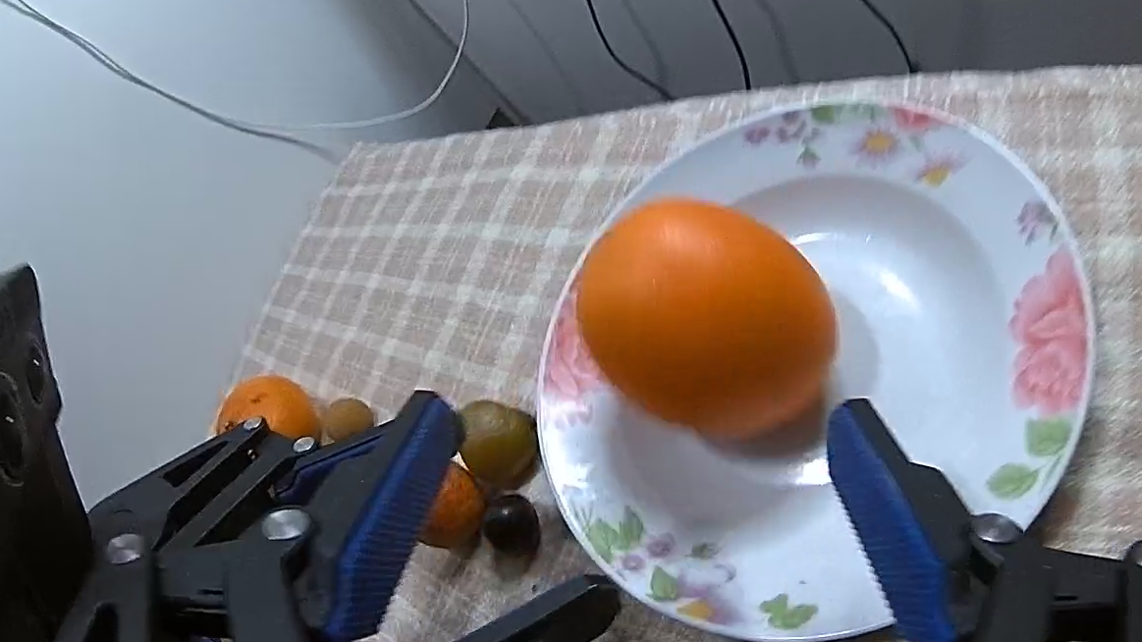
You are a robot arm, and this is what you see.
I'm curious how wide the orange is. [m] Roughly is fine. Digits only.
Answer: 0.08
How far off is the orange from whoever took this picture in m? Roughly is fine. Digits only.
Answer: 0.16
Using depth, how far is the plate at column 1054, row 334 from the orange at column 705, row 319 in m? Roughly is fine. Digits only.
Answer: 0.10
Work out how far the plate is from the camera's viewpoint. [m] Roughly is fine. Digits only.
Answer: 0.13
